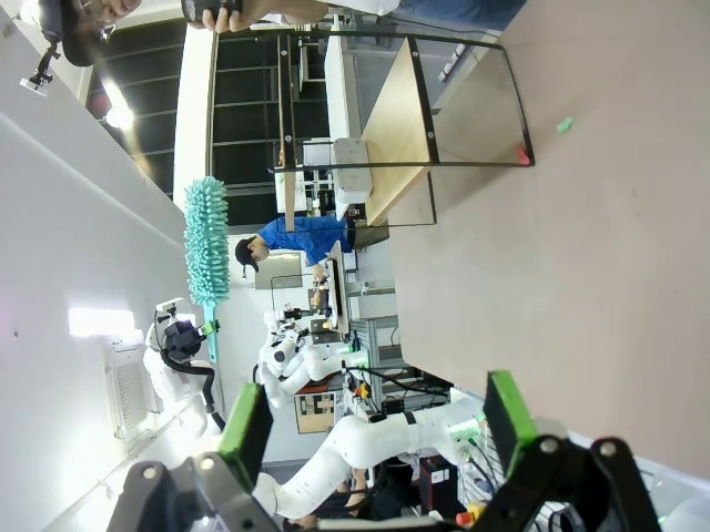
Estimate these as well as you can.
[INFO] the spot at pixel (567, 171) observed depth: 43.7cm
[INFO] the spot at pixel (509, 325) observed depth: 61.2cm
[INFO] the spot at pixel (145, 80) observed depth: 516.6cm
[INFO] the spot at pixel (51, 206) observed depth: 186.8cm
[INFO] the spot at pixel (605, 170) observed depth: 36.9cm
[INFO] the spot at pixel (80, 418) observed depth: 192.8cm
